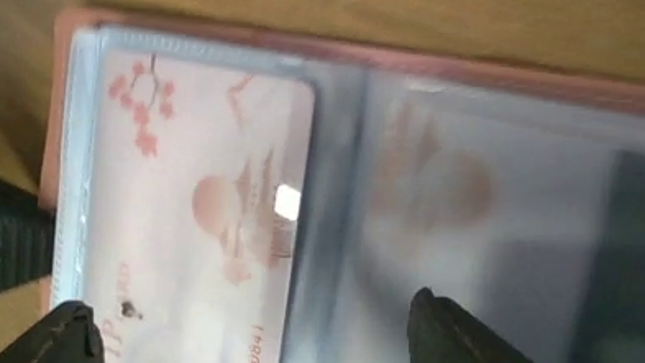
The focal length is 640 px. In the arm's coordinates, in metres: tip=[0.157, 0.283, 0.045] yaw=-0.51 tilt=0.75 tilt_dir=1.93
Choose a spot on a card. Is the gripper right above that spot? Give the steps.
Card: pixel (202, 150)
Spot straight below the gripper: (360, 285)
Offset right in the picture ≈ -0.032 m
Offset up in the picture ≈ 0.026 m
Picture right, in the arm's axes = (cos(yaw), sin(yaw)) = (cos(-0.51), sin(-0.51)) = (0.873, -0.488)
Picture up, in the arm's axes = (-sin(yaw), cos(yaw)) = (0.488, 0.873)
Move = offset right × picture right + offset up × picture up = -0.032 × (0.873, -0.488) + 0.026 × (0.488, 0.873) = (-0.015, 0.038) m
New position = tip + move = (0.157, 0.283) + (-0.015, 0.038) = (0.142, 0.321) m
Length of the move = √((-0.015)² + 0.038²) = 0.041 m
Lined up (within 0.02 m)? 0.041 ≥ 0.02, so no
